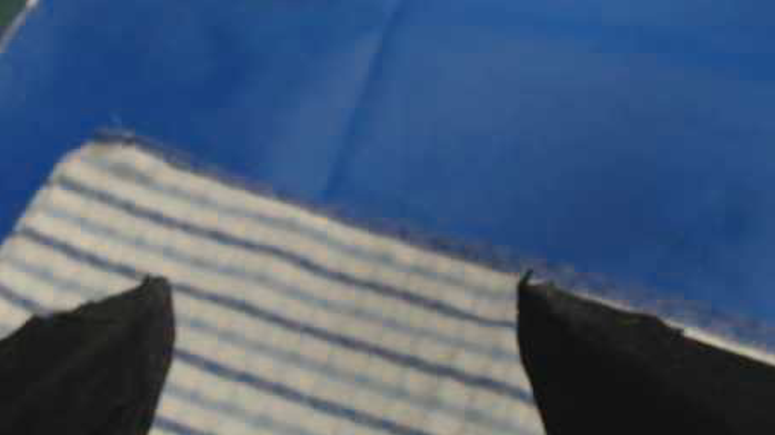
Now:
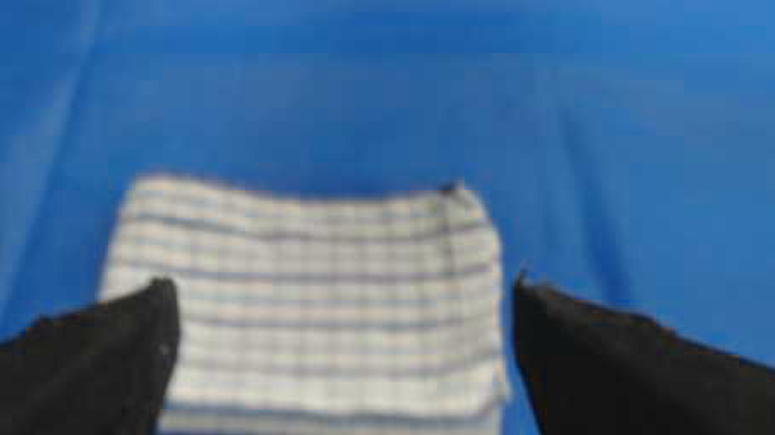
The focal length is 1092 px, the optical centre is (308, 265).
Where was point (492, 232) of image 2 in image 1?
out of view
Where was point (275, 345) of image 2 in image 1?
out of view
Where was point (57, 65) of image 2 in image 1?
[357, 22]
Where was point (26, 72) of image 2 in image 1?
[318, 25]
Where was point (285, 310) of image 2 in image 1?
out of view
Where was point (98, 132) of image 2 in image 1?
[399, 128]
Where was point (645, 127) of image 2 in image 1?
out of view
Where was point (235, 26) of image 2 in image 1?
[586, 7]
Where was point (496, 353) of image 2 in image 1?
out of view
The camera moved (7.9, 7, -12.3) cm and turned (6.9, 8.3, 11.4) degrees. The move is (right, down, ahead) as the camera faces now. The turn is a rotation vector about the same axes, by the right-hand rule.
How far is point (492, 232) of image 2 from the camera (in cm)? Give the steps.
Match in image 1: out of view, so can't triangulate
Depth by eye ~ 51.5 cm
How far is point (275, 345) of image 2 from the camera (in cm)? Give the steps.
Match in image 1: out of view, so can't triangulate
Depth by eye ~ 47.7 cm
